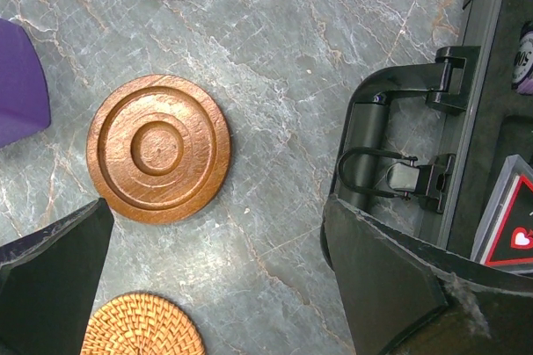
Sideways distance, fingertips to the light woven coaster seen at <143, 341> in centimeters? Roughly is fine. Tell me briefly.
Estimate: 5 centimeters to the left.
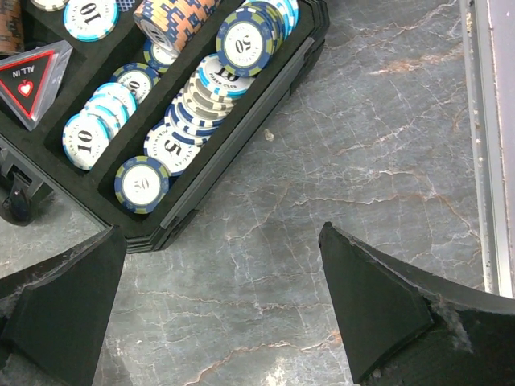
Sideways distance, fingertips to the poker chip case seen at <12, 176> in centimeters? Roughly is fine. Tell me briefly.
Estimate: 15 centimeters to the left.
